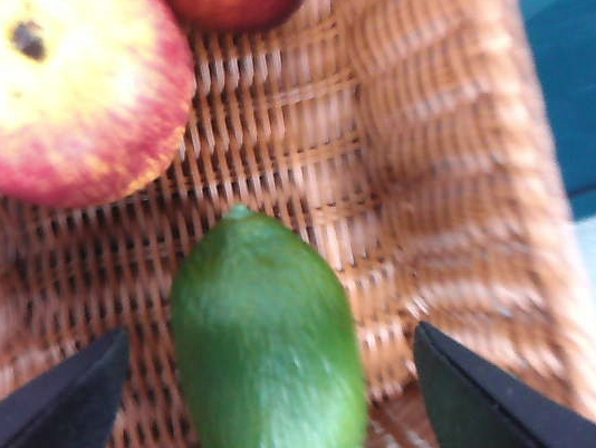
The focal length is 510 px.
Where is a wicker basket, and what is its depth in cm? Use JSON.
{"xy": [377, 122], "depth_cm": 18.7}
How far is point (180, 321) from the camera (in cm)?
14.7
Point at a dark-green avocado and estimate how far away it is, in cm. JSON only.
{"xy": [270, 368], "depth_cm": 13.3}
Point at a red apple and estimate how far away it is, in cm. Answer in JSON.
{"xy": [53, 82], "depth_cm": 11.9}
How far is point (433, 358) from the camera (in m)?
0.106
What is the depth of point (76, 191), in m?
0.133
